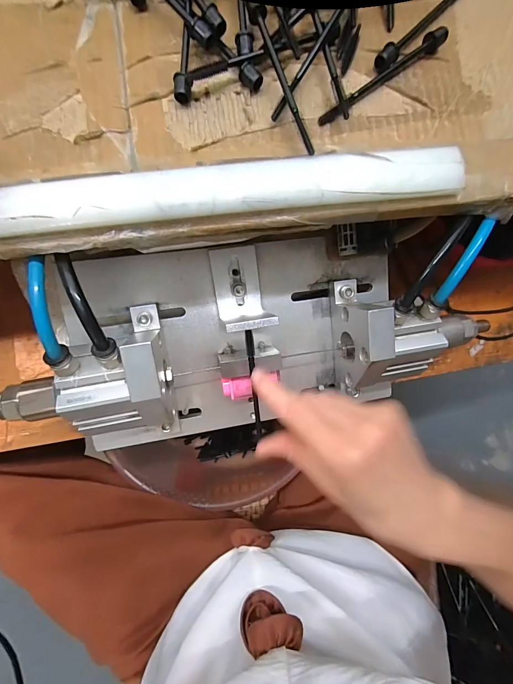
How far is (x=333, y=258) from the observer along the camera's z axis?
28.1 centimetres

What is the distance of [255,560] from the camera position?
0.347m

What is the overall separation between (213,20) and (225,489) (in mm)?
542

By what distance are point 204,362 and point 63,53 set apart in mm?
217

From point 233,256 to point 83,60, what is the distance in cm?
14.4

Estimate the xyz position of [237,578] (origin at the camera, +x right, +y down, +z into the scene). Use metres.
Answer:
(-0.020, 0.243, 0.333)

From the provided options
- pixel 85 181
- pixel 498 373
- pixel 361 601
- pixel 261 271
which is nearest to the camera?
pixel 85 181

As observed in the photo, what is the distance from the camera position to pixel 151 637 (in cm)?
36.3

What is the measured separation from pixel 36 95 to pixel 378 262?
26.8cm

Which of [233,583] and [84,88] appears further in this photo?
[233,583]

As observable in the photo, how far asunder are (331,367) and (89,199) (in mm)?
228

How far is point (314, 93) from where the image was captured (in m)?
0.200

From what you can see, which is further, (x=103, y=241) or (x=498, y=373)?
(x=498, y=373)

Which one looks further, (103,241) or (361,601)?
(361,601)

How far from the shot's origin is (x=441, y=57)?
0.211m

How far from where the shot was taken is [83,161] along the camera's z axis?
7.24 inches

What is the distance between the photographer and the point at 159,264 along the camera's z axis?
261 millimetres

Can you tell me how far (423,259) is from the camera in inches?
12.92

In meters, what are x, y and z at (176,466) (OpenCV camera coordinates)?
(-0.151, 0.235, 0.612)

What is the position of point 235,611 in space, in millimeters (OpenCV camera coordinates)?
(-20, 262, 315)

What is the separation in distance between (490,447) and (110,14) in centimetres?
142.0

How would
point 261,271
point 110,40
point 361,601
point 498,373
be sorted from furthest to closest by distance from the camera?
point 498,373 > point 361,601 > point 261,271 > point 110,40

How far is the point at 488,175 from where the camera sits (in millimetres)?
204
